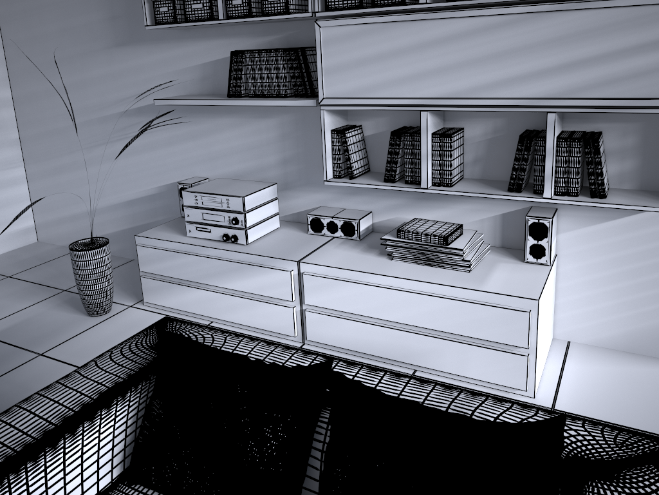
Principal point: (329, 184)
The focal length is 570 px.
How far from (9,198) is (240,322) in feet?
8.57

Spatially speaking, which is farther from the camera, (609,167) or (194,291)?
(194,291)

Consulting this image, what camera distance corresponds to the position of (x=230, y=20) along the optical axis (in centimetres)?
300

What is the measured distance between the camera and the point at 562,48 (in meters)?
2.26

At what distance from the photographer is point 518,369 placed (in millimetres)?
2368

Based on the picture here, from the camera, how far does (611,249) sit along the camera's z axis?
2.63 meters

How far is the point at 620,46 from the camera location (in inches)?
85.2

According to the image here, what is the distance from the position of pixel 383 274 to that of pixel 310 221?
707 mm

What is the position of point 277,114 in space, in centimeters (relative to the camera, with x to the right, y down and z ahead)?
(-31, -41, 334)

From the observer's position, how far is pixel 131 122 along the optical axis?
12.9 feet

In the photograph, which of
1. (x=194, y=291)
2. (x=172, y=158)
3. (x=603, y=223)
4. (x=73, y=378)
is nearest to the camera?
(x=73, y=378)

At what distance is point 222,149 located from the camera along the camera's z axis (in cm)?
359

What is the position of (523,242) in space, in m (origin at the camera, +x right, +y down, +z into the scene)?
(0.96, 0.29, 2.82)

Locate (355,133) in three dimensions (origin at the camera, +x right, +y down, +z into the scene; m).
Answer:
(0.14, -0.27, 3.00)

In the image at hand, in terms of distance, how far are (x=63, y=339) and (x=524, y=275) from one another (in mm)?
2420

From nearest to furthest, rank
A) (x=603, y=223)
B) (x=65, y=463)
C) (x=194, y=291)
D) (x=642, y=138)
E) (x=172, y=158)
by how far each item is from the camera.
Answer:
1. (x=65, y=463)
2. (x=642, y=138)
3. (x=603, y=223)
4. (x=194, y=291)
5. (x=172, y=158)

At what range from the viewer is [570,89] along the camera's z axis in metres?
2.28

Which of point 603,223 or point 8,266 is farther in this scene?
point 8,266

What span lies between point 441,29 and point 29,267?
3432mm

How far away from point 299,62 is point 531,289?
1560 millimetres

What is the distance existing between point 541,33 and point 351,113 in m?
1.12

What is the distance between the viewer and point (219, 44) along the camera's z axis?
3.42 metres

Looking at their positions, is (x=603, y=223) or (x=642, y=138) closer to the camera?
(x=642, y=138)
